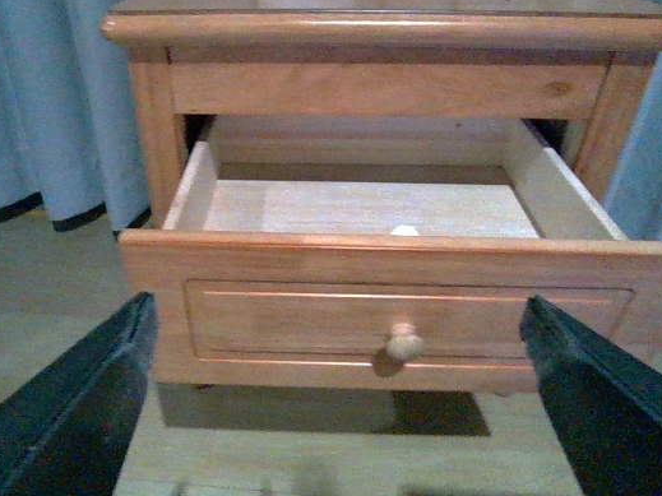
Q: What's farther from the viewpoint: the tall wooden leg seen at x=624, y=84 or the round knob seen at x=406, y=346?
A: tall wooden leg
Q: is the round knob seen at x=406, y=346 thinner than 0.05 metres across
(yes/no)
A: Yes.
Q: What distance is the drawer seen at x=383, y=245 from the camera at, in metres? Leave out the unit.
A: 0.325
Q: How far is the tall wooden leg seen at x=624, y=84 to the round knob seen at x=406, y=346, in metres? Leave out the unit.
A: 0.296
